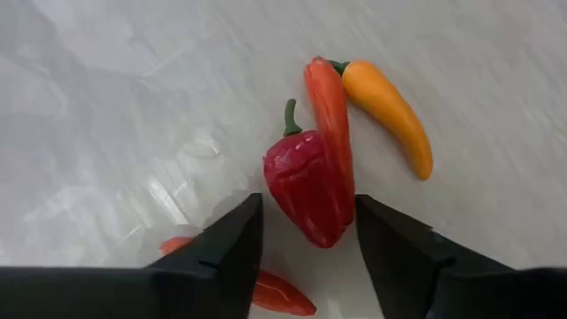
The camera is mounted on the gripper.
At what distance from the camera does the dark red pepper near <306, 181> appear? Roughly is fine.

90 mm.

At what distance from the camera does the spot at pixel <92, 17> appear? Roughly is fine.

111 mm.

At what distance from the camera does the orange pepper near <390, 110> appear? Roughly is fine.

99 mm.

